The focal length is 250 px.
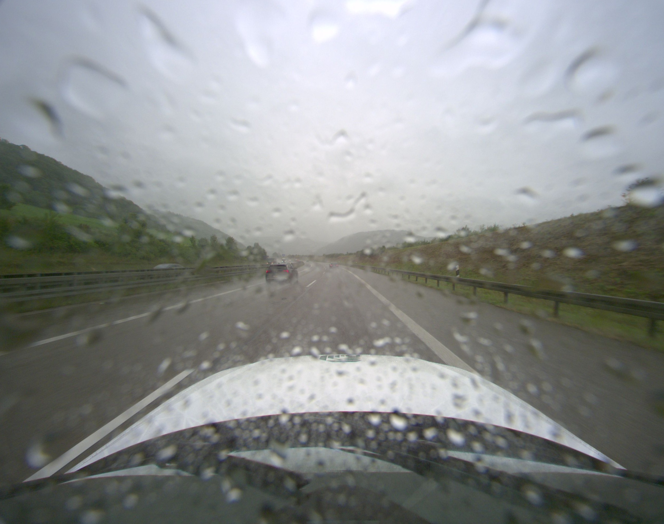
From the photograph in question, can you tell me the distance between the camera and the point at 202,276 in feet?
59.7

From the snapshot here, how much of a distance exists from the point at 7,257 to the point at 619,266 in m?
47.5

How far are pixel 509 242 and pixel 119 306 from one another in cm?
2591

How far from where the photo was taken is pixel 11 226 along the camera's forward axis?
1117 inches

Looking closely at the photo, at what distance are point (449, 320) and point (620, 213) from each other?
15.5 meters

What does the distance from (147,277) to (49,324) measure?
16.5ft

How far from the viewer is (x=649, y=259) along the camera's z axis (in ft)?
30.1

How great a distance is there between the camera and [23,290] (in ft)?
30.9

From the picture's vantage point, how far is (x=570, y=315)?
720 cm

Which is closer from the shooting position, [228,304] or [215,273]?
[228,304]

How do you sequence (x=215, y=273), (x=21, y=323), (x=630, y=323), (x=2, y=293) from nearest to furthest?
(x=630, y=323), (x=21, y=323), (x=2, y=293), (x=215, y=273)

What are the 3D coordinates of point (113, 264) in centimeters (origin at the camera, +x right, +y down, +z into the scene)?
(-3298, 52, 3677)

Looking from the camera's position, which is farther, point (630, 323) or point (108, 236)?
point (108, 236)

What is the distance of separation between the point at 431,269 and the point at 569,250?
44.2 feet

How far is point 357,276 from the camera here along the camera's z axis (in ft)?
84.0

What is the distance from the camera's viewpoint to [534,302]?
399 inches

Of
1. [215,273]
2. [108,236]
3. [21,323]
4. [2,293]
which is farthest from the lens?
[108,236]

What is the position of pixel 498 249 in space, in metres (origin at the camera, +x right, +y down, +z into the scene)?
(13.43, -0.90, 20.62)

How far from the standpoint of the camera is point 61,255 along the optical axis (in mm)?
31040

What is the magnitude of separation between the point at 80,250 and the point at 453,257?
48.2m

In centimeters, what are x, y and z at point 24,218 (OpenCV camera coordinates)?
(-3702, -489, 2950)

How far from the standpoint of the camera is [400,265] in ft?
130

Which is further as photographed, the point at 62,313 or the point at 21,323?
the point at 62,313
